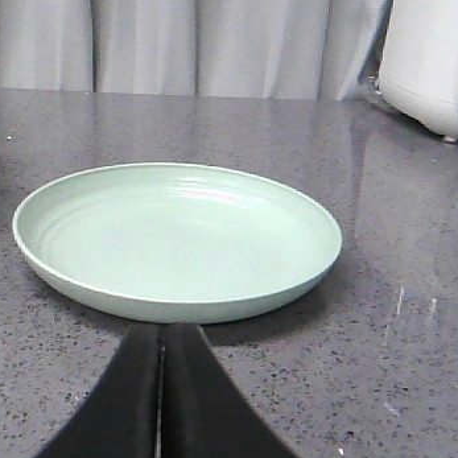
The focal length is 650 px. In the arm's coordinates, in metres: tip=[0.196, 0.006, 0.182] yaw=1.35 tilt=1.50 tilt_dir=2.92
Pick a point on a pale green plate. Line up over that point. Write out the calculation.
Pale green plate: at (176, 238)
Where the gripper would land: below the picture
Gap right in the picture ≈ 0.018 m
Gap up in the picture ≈ 0.281 m
Picture right, in the arm's axes = (cos(yaw), sin(yaw)) = (cos(1.35), sin(1.35)) = (0.219, 0.976)
Picture up, in the arm's axes = (-sin(yaw), cos(yaw)) = (-0.976, 0.219)
Move = gap right × picture right + gap up × picture up = 0.018 × (0.219, 0.976) + 0.281 × (-0.976, 0.219) = (-0.270, 0.079) m
Goal = tip + move = (0.196, 0.006) + (-0.270, 0.079) = (-0.074, 0.085) m
Distance to move = √((-0.270)² + 0.079²) = 0.281 m
Lined up before moving (within 0.02 m)? 0.281 ≥ 0.02, so no
